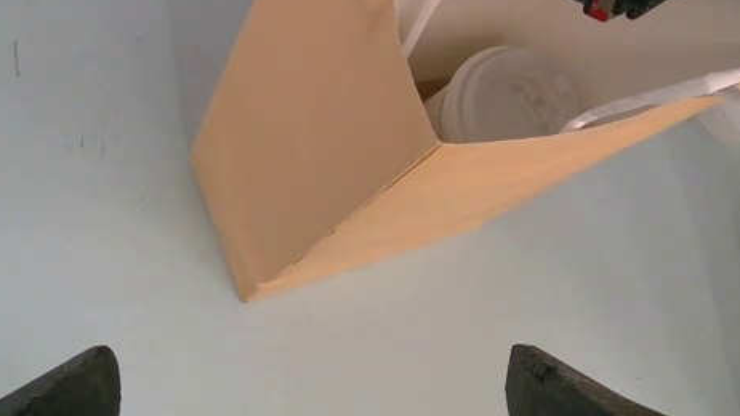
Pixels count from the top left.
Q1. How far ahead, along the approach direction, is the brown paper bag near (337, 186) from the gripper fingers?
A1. 0.141 m

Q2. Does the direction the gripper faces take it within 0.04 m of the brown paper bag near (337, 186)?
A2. no

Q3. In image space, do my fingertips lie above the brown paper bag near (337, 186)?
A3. no

